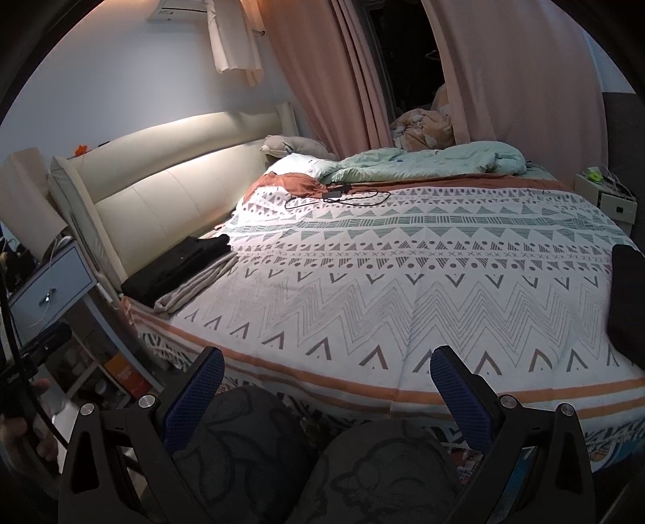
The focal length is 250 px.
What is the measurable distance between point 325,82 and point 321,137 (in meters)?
0.47

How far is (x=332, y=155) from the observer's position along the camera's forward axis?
69.43 inches

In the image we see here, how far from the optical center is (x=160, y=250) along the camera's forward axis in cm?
101.3

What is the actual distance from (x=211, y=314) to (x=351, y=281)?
10.71 inches

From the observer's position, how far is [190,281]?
580mm

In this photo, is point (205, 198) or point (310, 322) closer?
point (310, 322)

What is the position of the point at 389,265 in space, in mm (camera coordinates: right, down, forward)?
(119, -23, 458)

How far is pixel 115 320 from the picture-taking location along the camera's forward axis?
2.418ft

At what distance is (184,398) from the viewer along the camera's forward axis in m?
0.07

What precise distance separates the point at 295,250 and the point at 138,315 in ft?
1.61

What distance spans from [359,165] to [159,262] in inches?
46.69

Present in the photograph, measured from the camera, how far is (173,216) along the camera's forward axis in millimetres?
1042

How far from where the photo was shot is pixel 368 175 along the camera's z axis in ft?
3.92

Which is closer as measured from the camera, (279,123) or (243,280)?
(243,280)

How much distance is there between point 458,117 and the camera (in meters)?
1.15

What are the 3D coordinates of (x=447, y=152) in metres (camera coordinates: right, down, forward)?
(0.716, -0.745, 1.214)

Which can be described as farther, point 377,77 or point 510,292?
point 377,77

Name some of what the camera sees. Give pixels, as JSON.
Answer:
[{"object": "nightstand", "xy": [53, 282]}]
